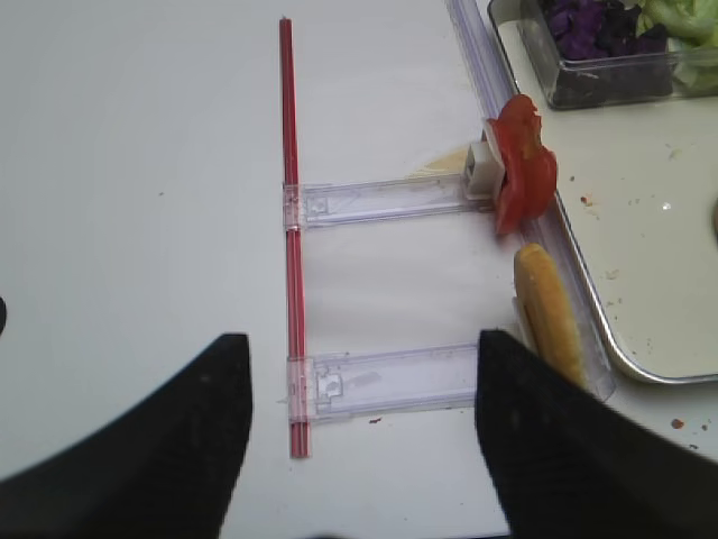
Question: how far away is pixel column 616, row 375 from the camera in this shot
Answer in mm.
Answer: 327 mm.

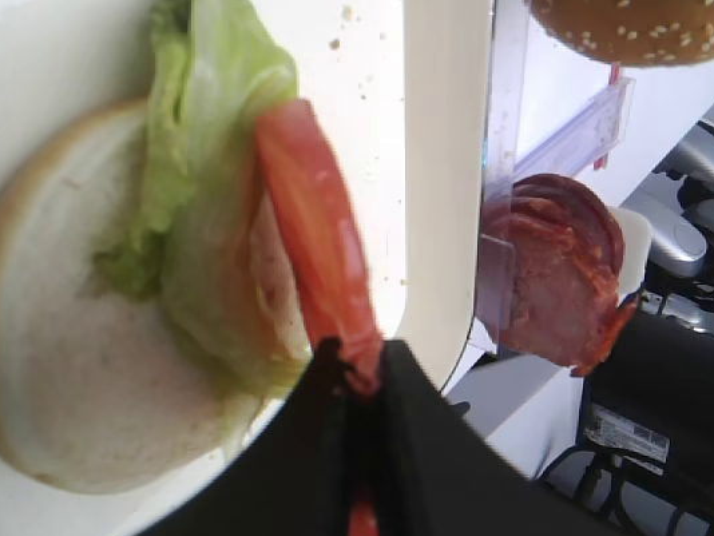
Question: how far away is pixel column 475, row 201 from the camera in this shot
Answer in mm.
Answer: 210 mm.

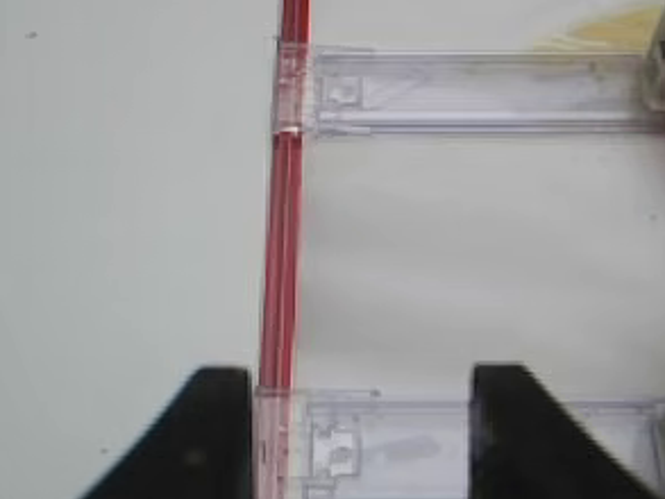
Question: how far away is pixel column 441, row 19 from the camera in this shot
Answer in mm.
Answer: 419 mm.

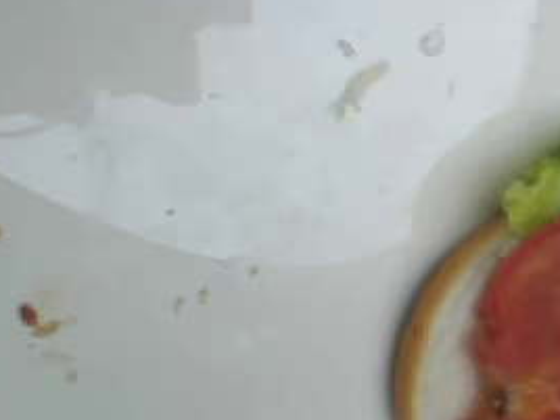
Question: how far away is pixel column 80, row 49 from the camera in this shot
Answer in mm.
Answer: 206 mm.

